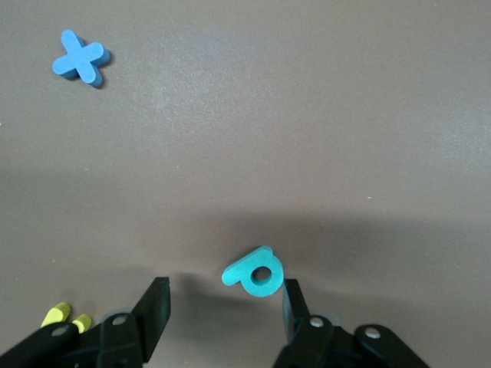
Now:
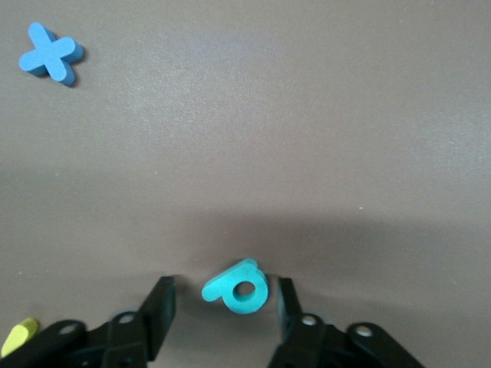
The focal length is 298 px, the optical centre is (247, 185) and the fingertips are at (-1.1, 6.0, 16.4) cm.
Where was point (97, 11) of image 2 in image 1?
[122, 18]
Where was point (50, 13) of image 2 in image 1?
[79, 20]
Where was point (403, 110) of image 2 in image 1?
[408, 105]
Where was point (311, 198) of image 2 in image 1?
[322, 189]
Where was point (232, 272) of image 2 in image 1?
[250, 258]
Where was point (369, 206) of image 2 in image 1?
[376, 196]
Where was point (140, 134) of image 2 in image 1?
[163, 131]
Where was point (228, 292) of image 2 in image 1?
[247, 277]
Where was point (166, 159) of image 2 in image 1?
[187, 154]
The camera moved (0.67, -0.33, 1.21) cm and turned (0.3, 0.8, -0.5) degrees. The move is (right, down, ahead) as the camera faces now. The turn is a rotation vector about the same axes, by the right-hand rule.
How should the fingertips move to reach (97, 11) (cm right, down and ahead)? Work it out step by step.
Same point in image 1: (122, 18)
Lens distortion: small
Corrected for the turn = (122, 18) rotated by (-0.3, -0.8, 0.5) degrees = (119, 18)
Shift in x = 119 - 97 = 22 px
Pixels from centre = 119 - 247 = -128 px
Depth = (focal length × move right - pixels from centre × move ahead) / shift = (298 × 0.67 - (-128) × 1.21) / 22 = (199.66 - (-154.88)) / 22 = 354.54 / 22 = 16.1 cm
Right of the camera = (x - centre x) × depth / focal length = (97 - 247) × 16.1 / 298 = -8.1 cm
Down from the camera = (y - centre y) × depth / focal length = (11 - 185) × 16.1 / 298 = -9.4 cm
From the fingertips = (right, down, depth) - fingertips = (-8.1, -9.4, 16.1) - (-1.1, 6.0, 16.4) = (-7.0, -15.4, -0.3) cm
Would the fingertips close on that exact spot? no
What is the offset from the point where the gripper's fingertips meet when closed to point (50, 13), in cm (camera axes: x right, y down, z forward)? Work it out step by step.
Same point in image 1: (79, 20)
Lens distortion: small
Corrected for the turn = (79, 20) rotated by (-0.3, -0.8, 0.5) degrees = (75, 19)
Shift in x = 75 - 50 = 25 px
Pixels from centre = 75 - 247 = -172 px
Depth = (focal length × move right - pixels from centre × move ahead) / shift = (298 × 0.67 - (-172) × 1.21) / 25 = (199.66 - (-208.12)) / 25 = 407.78 / 25 = 16.3 cm
Right of the camera ≈ -10.9 cm
Down from the camera ≈ -9.5 cm
From the fingertips = (right, down, depth) - fingertips = (-10.9, -9.5, 16.3) - (-1.1, 6.0, 16.4) = (-9.8, -15.5, -0.1) cm
Would the fingertips close on that exact spot? no
